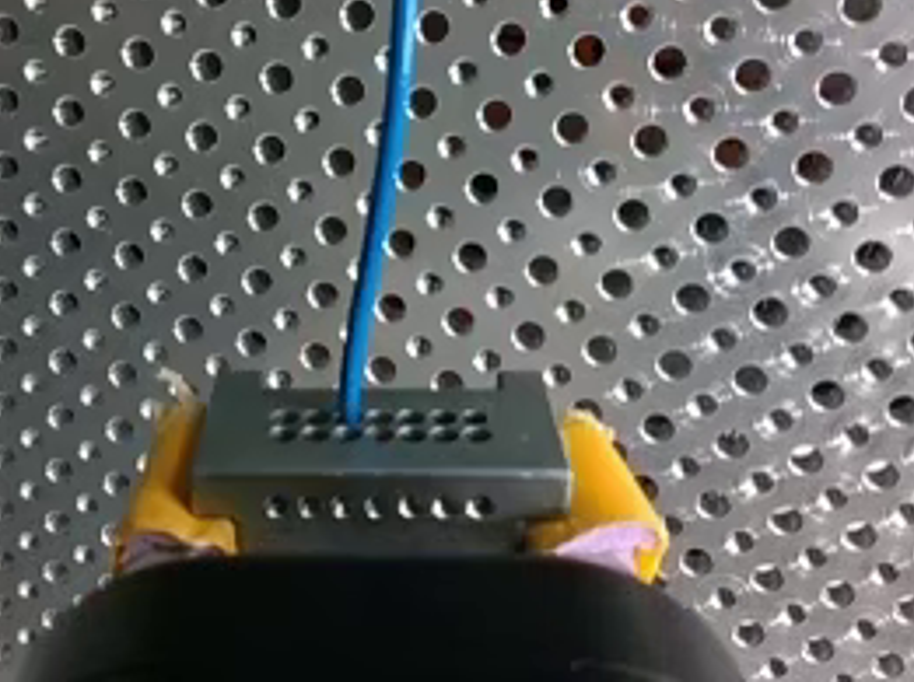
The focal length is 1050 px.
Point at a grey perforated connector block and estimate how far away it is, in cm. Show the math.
Pixel: (428, 480)
Edge pixels: (197, 462), (565, 466)
Span in pixels = sqrt((565 - 197)^2 + (466 - 462)^2) = 368 px
Actual span ≈ 4.0 cm
Depth = focal length * actual span / span in pixels = 1050 * 4.0 / 368 = 11.4 cm
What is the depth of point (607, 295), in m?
0.289
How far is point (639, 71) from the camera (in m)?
0.267
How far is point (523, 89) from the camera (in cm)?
27.4
